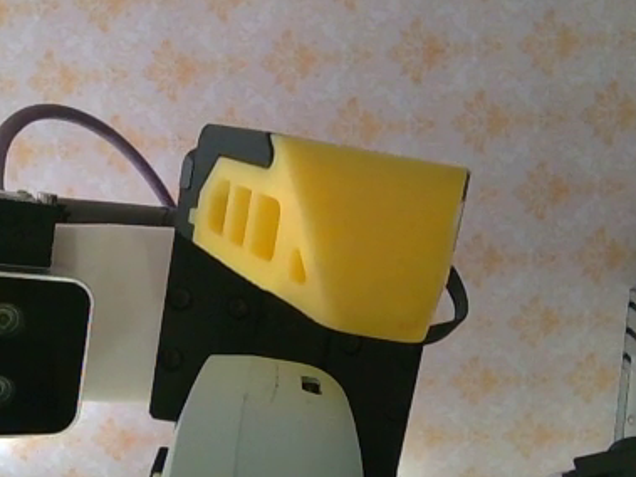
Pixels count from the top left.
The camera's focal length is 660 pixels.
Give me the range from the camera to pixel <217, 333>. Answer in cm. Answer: about 16.4 centimeters
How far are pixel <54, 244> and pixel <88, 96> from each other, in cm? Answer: about 54.9 centimeters
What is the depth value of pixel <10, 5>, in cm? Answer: about 64.8 centimeters
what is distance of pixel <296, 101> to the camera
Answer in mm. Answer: about 667 millimeters
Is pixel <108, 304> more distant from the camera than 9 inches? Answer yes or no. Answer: no
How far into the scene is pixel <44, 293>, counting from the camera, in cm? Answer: about 15.3 centimeters
